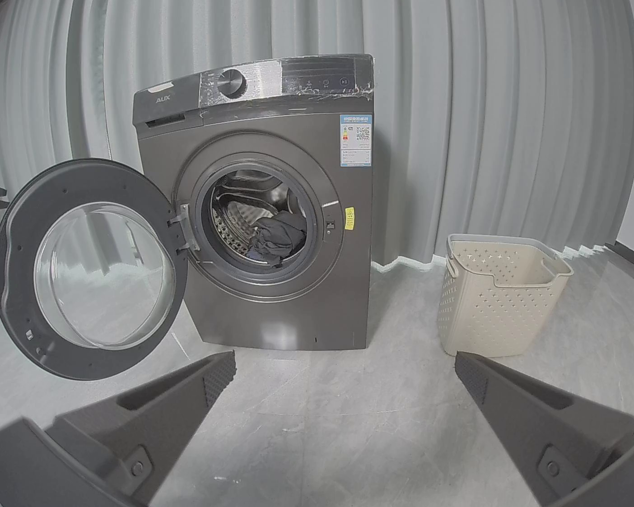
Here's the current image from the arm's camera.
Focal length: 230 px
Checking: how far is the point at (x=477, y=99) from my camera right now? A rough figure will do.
79 cm
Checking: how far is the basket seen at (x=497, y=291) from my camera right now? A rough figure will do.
54 cm
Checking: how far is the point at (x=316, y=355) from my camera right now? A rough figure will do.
78 cm
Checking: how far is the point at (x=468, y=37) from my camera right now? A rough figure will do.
66 cm
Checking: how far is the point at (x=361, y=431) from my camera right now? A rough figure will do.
54 cm
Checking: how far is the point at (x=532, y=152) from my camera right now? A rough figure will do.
88 cm
